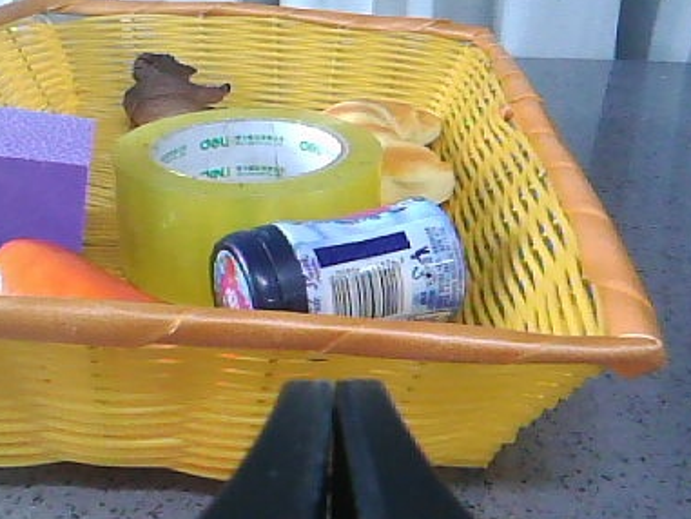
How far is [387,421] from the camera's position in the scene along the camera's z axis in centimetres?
9.8

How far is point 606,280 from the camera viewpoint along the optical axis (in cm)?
25.4

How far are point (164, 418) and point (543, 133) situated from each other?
0.21 m

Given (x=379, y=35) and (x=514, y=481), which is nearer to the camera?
(x=514, y=481)

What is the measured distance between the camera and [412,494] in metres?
0.08

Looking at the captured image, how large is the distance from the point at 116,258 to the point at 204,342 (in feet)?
0.62

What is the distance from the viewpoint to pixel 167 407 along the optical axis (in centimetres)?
24.1

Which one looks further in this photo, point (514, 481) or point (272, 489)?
point (514, 481)

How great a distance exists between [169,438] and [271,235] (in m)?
0.08

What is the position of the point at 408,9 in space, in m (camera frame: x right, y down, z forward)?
(0.053, -0.207, 0.735)

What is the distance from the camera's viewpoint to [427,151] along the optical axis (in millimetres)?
422

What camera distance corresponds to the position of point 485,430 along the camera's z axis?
0.845ft

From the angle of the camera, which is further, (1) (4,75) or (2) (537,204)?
(1) (4,75)

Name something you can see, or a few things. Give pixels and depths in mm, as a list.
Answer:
- tape (249, 198): 325 mm
- yellow basket (555, 251): 299 mm

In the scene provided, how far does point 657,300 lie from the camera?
393 mm

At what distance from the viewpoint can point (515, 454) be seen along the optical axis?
0.977 feet

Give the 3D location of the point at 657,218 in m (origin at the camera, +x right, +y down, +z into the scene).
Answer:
(0.162, -0.021, 0.467)

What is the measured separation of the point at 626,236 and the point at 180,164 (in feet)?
0.73
